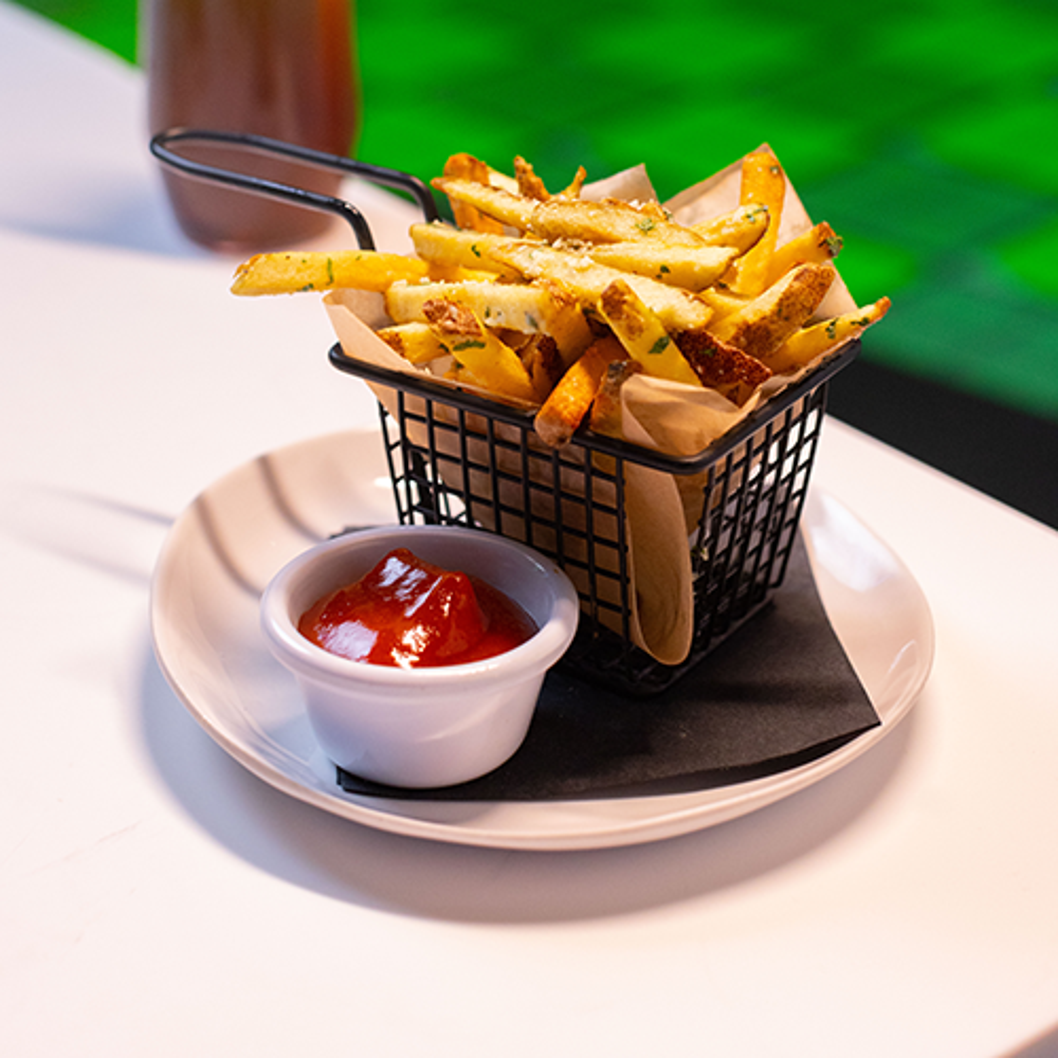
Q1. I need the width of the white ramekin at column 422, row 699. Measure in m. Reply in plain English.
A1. From the image, the width of the white ramekin at column 422, row 699 is estimated at 0.060 m.

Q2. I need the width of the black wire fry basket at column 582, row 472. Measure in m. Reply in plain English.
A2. From the image, the width of the black wire fry basket at column 582, row 472 is estimated at 0.092 m.

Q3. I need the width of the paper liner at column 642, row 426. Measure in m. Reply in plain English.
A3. From the image, the width of the paper liner at column 642, row 426 is estimated at 0.112 m.

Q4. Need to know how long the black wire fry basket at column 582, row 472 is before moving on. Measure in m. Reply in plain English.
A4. The real-world length of the black wire fry basket at column 582, row 472 comes to approximately 0.185 m.

